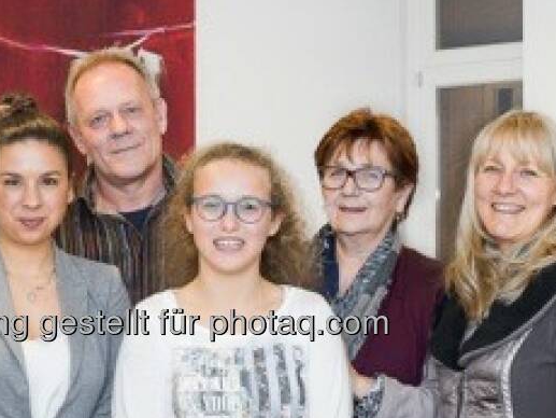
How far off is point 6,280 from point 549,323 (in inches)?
40.8

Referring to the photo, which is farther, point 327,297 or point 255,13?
point 255,13

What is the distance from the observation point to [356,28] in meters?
8.54

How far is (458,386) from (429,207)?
555 cm

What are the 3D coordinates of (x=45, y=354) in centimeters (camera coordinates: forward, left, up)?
(316, 45, -28)

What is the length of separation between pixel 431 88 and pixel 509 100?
0.44 metres

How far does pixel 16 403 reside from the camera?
10.2ft

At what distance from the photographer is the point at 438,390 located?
3202mm

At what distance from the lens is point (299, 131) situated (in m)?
8.26

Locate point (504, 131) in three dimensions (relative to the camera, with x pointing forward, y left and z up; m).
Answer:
(3.16, -0.43, 0.14)

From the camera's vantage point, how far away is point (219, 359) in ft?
10.0

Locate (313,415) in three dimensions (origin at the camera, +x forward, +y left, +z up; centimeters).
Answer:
(305, -7, -38)

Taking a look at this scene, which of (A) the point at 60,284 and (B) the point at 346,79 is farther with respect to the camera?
(B) the point at 346,79

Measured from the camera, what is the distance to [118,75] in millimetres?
3528

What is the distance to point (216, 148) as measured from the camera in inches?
128

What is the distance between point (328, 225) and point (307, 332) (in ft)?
1.40

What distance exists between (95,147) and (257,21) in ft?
15.3

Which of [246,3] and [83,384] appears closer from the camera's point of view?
[83,384]

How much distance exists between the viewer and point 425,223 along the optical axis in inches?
336

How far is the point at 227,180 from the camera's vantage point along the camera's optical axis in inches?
123

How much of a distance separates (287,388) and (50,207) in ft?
1.94
